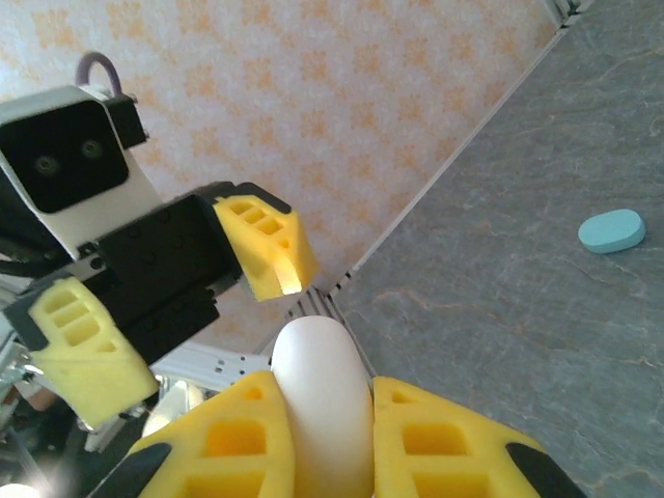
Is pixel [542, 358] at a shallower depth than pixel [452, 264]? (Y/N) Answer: Y
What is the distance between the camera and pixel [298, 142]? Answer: 72.9 cm
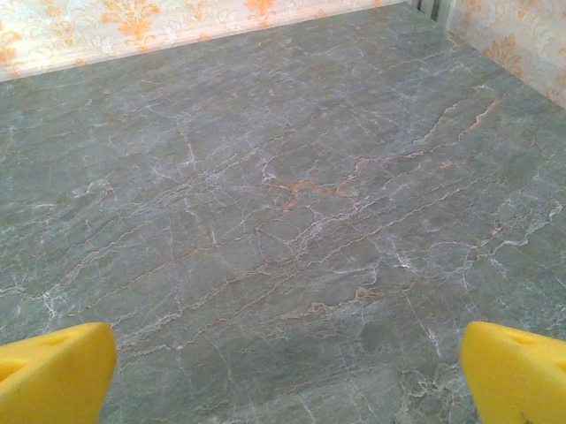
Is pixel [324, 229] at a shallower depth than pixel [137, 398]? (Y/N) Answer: N
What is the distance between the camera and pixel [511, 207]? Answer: 19.6 cm
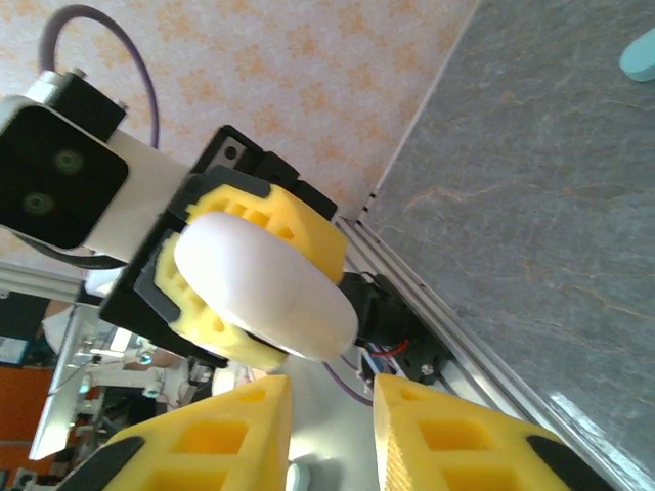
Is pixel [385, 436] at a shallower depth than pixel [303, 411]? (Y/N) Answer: Y
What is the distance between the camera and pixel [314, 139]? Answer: 74.5 cm
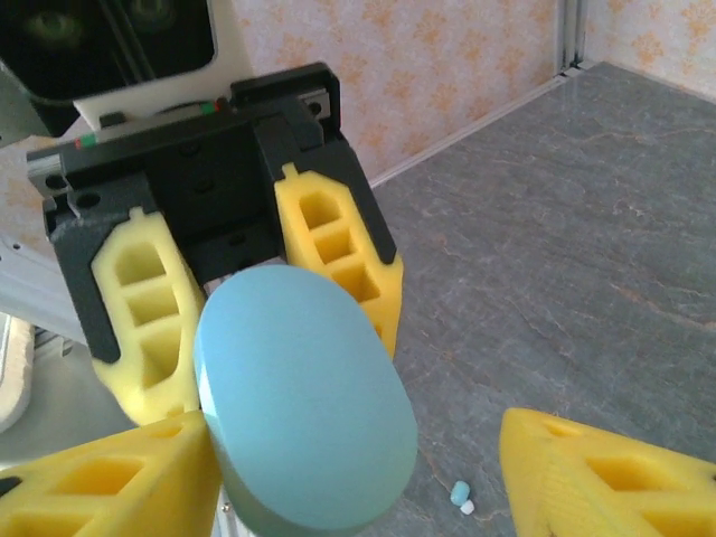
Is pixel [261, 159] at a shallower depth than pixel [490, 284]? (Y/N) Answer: Y
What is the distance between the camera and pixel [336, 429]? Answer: 8.4 cm
